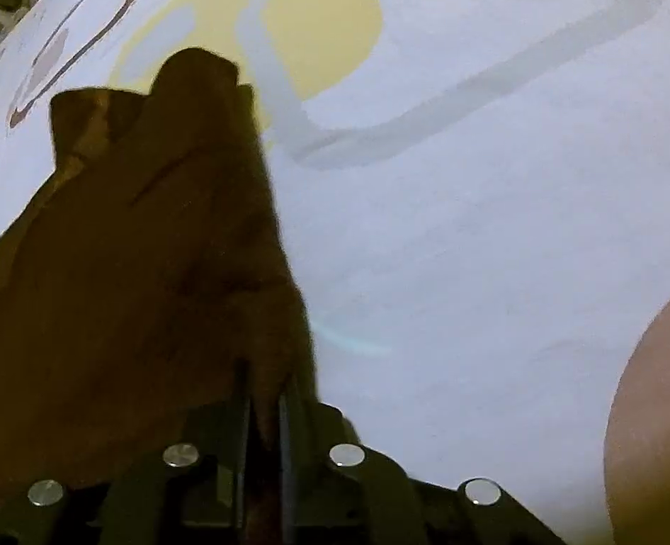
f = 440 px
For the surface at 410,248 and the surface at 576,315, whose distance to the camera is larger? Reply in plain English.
The surface at 410,248 is further.
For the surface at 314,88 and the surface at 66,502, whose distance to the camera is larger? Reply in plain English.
The surface at 314,88 is further.
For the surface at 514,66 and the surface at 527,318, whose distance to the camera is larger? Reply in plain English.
The surface at 514,66 is further.
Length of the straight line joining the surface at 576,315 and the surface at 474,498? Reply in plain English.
4.7 cm
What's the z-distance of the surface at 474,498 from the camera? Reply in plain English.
It's about 6.7 cm away.
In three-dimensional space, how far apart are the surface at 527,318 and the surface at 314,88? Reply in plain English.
Somewhere around 11.2 cm.
